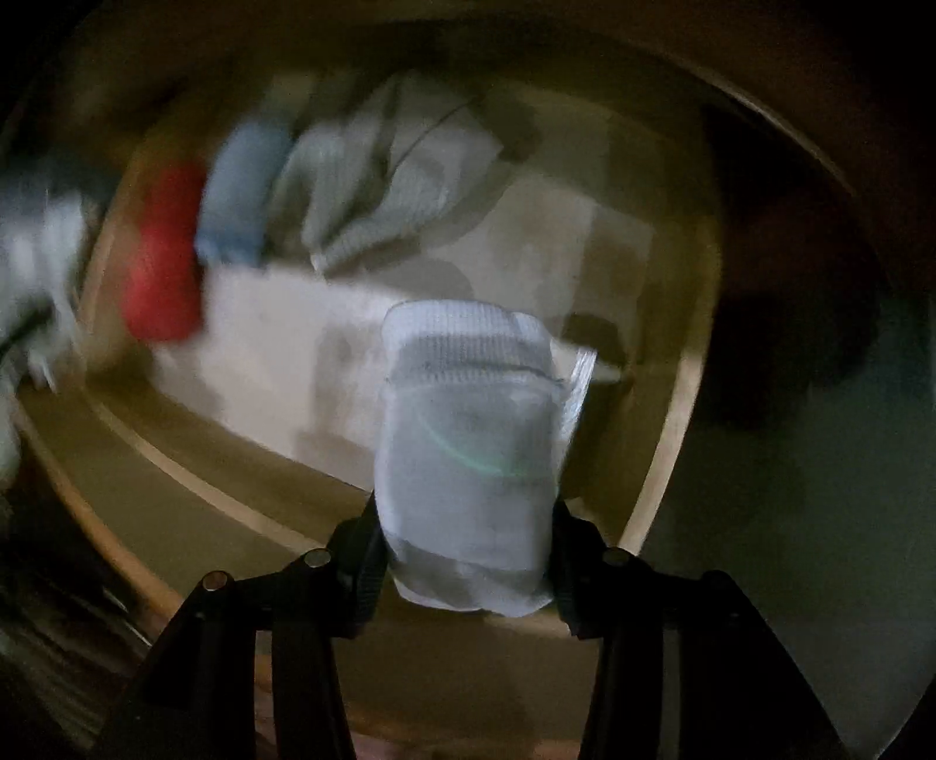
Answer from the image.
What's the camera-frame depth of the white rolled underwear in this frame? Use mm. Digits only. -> 91
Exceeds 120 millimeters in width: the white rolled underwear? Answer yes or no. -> No
